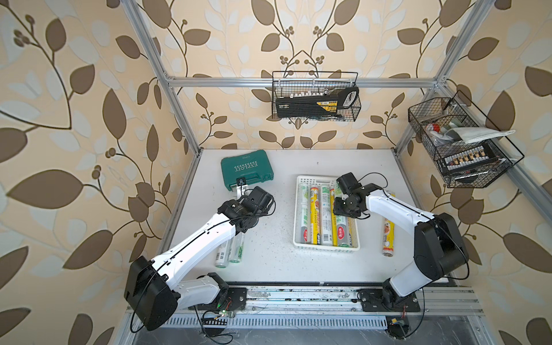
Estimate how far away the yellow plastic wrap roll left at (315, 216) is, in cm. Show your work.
Endpoints: (315, 186), (315, 245)
True span ≈ 27.5 cm
Span in pixels = 245 - 186 = 59 px
Focal length ≈ 210 px
Depth = focal length × true span / span in pixels = 210 × 27.5 / 59 = 97.9 cm
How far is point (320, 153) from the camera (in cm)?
122.2
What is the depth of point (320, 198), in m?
0.98
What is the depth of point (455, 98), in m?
0.83
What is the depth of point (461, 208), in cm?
83.4
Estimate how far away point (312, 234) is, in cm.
87.7
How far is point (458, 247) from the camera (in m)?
0.47
